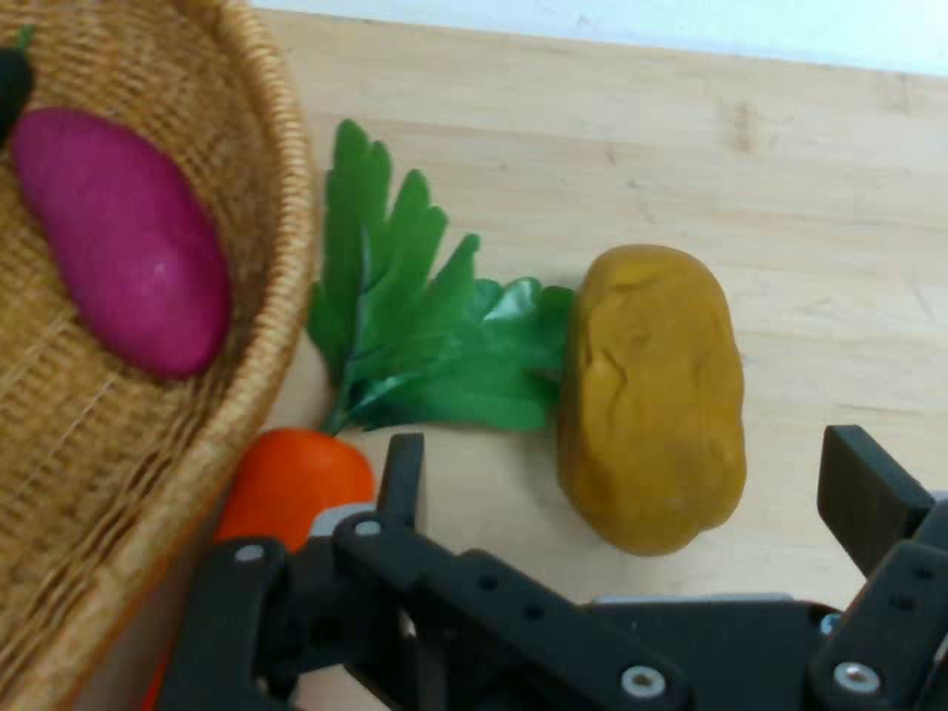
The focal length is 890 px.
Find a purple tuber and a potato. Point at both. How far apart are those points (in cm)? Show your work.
Purple tuber: at (122, 246), depth ≈ 25.2 cm
Potato: at (651, 397), depth ≈ 24.3 cm
Gap across the image ≈ 15.2 cm
Depth gap = 25.2 - 24.3 = 0.9 cm
Distance = √(gap across the image² + depth gap²) = √(15.2² + 0.9²) = 15.2 cm
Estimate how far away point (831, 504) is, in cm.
18.1
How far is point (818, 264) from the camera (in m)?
0.32
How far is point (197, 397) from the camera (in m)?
0.28
